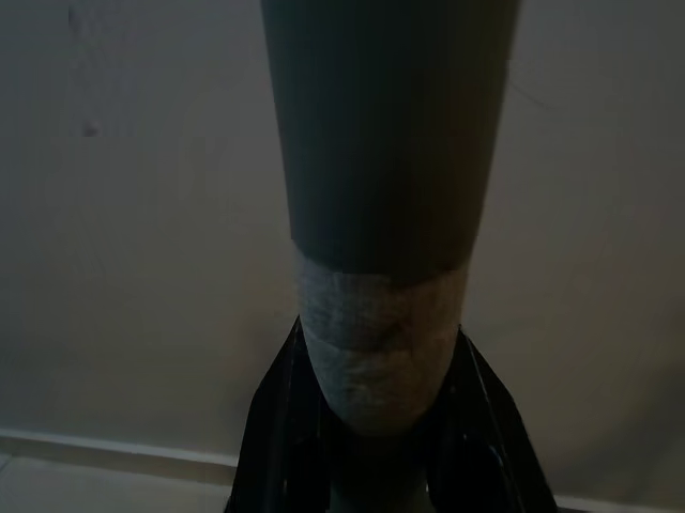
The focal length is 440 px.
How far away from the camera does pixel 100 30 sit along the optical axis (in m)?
0.334

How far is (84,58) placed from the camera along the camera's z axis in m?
0.350

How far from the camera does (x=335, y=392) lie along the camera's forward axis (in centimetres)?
6.5

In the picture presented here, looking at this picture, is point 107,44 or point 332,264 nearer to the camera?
point 332,264

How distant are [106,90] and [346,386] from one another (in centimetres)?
39.4

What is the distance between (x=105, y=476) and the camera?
84.5cm

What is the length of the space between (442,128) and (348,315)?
0.087 ft

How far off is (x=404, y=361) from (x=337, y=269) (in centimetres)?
1.6

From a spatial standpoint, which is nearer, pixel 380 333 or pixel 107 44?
pixel 380 333

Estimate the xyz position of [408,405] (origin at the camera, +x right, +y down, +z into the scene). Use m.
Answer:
(0.009, 0.022, 0.064)

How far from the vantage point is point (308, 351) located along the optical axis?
0.225ft

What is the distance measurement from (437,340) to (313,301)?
0.060 feet

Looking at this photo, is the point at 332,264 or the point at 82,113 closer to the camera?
the point at 332,264

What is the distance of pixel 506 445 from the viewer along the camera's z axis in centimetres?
6.2

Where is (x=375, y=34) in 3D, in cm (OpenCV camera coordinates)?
(0.3, -2.5, 4.9)

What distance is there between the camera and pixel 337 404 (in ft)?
0.214

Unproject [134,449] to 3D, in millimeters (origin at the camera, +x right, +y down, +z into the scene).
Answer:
(-380, 349, 777)

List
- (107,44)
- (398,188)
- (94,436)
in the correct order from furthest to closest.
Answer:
(94,436) > (107,44) > (398,188)

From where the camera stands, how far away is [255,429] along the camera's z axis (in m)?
0.065

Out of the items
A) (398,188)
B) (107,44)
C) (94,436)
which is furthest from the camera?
(94,436)

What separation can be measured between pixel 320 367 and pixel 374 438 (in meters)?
0.014

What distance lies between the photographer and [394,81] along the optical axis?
51mm

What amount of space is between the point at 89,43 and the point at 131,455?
0.726 m
